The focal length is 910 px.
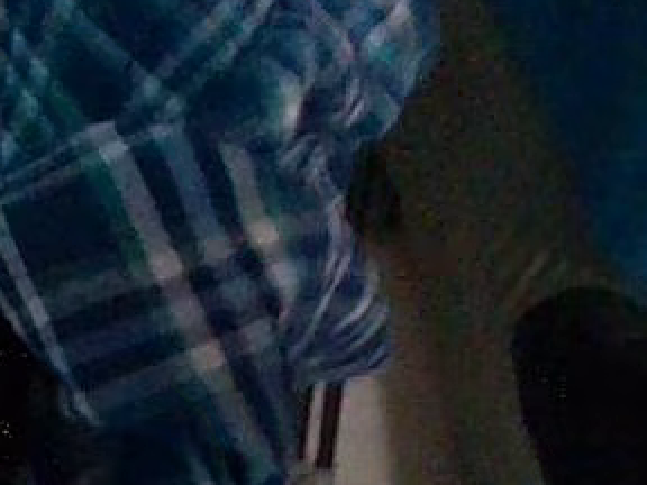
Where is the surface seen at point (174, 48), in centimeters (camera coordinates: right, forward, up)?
(-1.5, 9.3, 2.0)

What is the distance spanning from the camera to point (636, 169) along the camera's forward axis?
0.476 metres

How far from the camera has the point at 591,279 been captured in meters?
0.518

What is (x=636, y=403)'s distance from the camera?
8.1 cm

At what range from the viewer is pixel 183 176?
0.297ft

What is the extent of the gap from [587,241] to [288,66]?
454 mm

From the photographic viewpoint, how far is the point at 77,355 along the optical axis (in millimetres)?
83

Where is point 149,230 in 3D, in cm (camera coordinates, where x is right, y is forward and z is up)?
(-1.7, 8.8, 0.1)

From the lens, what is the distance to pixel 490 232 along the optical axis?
61.9 cm

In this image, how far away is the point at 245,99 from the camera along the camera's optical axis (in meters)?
0.088

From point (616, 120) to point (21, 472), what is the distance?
0.452 m

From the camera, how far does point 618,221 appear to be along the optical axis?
1.613 feet

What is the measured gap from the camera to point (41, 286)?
83 millimetres

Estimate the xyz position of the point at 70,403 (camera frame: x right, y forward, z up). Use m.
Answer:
(-0.024, 0.085, -0.015)
